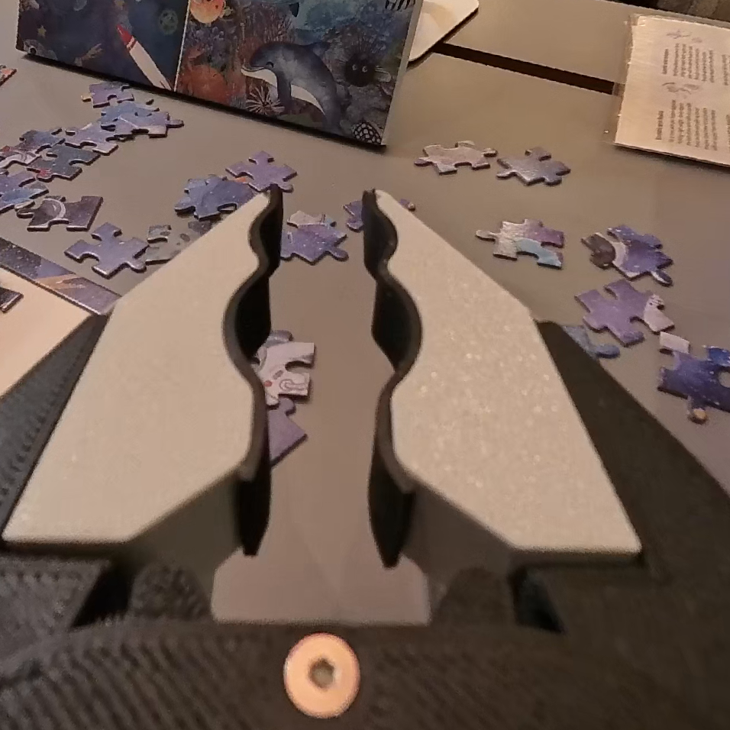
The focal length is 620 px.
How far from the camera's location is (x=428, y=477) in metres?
0.075

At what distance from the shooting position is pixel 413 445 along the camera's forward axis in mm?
78

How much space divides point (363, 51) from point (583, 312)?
19.1 cm

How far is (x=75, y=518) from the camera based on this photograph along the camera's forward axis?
0.223 ft

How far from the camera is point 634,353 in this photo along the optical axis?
0.264 metres

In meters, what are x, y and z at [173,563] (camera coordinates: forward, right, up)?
(0.070, -0.021, -0.020)

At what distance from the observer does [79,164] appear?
33.3cm

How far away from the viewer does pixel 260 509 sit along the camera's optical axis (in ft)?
0.266

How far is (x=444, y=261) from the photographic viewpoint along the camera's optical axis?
10.6cm

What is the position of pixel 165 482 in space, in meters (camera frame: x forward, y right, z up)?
(0.072, -0.023, -0.012)

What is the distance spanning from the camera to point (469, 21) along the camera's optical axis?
475 mm

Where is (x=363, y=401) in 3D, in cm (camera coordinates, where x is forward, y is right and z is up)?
(24.3, -0.2, -1.1)

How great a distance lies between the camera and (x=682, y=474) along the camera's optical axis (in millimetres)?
77
